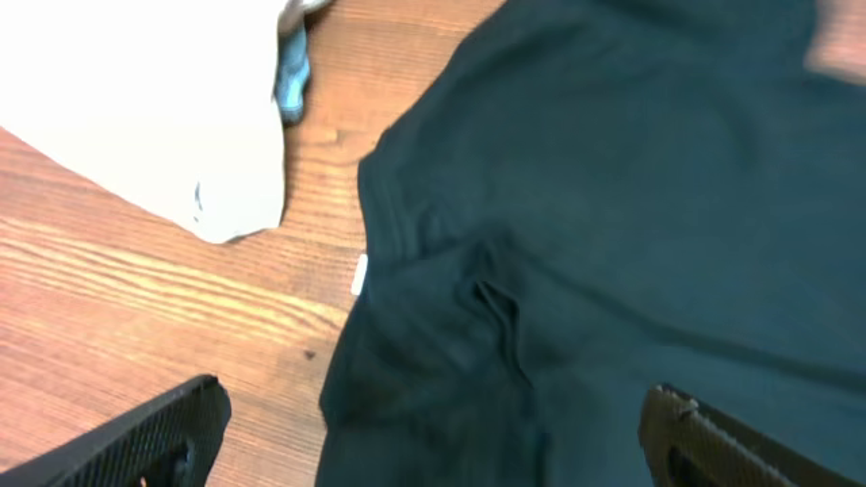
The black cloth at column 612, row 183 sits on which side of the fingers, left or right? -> right
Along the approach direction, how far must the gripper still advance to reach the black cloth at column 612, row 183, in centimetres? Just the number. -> 20.2
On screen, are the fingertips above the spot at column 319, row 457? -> yes
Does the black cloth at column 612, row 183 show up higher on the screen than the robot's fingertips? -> yes
